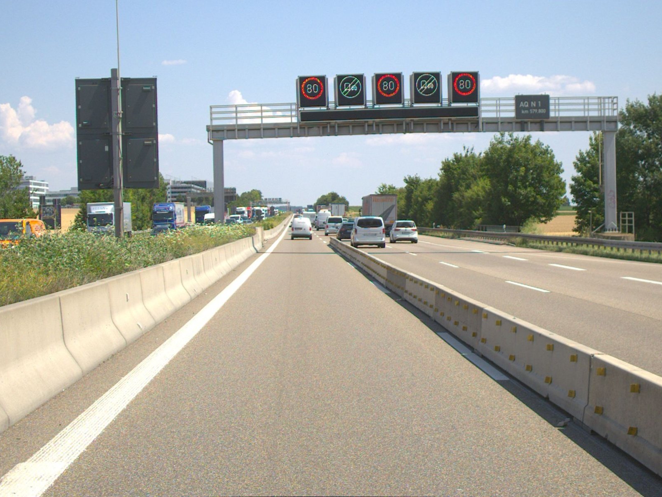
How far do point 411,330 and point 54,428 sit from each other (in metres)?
10.2

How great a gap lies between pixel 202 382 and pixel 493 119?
5908cm

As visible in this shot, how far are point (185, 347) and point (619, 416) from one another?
8.53m

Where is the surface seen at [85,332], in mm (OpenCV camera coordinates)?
(-2534, 859, 14584)

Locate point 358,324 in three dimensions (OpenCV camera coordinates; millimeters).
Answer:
(417, 1156, 21664)

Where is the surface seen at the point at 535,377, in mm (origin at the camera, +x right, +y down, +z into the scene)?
(1900, 1191, 13224)

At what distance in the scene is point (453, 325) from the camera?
2095 cm

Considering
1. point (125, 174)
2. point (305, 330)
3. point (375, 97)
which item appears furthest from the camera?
point (375, 97)

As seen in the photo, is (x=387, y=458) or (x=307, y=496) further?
(x=387, y=458)

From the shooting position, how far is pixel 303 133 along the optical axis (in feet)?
235

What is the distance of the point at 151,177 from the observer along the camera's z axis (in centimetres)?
3177

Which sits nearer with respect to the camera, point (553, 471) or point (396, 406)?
point (553, 471)

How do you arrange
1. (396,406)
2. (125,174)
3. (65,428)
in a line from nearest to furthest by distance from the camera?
1. (65,428)
2. (396,406)
3. (125,174)

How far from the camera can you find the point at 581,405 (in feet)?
35.9

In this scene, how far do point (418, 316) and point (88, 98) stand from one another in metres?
11.3

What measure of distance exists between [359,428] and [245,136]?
202 ft

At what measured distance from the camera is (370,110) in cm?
7085

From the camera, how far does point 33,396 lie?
36.5 ft

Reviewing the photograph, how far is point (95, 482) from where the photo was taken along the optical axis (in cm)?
837

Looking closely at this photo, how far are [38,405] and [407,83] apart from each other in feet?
200

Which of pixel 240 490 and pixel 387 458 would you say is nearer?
pixel 240 490

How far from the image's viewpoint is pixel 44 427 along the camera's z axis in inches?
420

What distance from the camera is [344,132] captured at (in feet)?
235
